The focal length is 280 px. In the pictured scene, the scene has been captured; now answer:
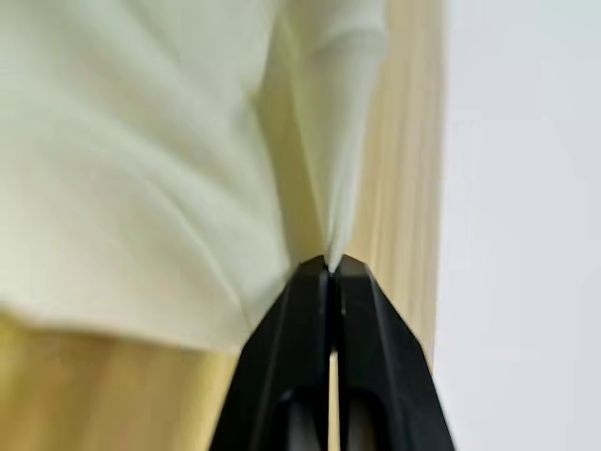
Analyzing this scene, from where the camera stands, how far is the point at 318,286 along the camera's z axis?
0.237ft

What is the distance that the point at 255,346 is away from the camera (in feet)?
0.205

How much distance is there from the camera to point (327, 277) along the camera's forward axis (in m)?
0.075

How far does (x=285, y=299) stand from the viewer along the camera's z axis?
0.235ft
